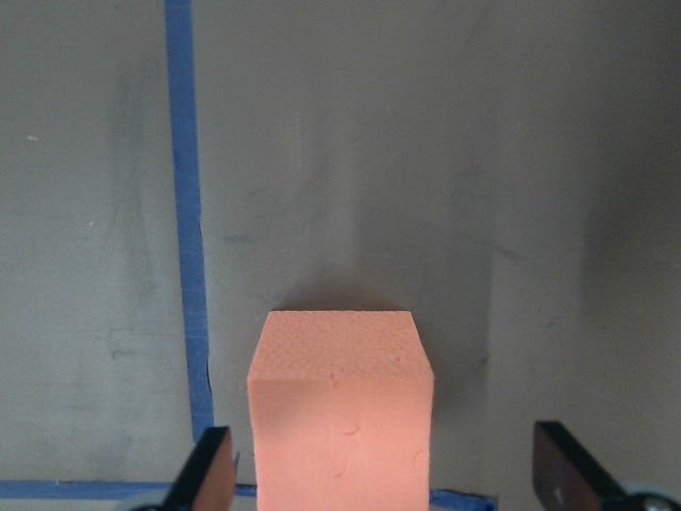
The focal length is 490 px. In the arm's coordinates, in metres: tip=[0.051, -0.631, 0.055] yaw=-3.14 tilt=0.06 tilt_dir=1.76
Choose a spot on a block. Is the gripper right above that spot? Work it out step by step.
Block: at (342, 410)
Going straight down, the gripper lands at: (379, 435)
Offset right in the image ≈ -0.012 m
Offset up in the image ≈ 0.012 m
Image right, in the arm's axes = (cos(yaw), sin(yaw)) = (cos(-3.14), sin(-3.14)) = (-1.000, -0.002)
Image up, in the arm's axes = (-sin(yaw), cos(yaw)) = (0.002, -1.000)
Move = offset right × image right + offset up × image up = -0.012 × (-1.000, -0.002) + 0.012 × (0.002, -1.000) = (0.012, -0.012) m
New position = tip + move = (0.051, -0.631) + (0.012, -0.012) = (0.063, -0.643) m
Distance to move = √(0.012² + (-0.012)²) = 0.017 m
Lined up (within 0.02 m)? 0.017 < 0.02, so yes
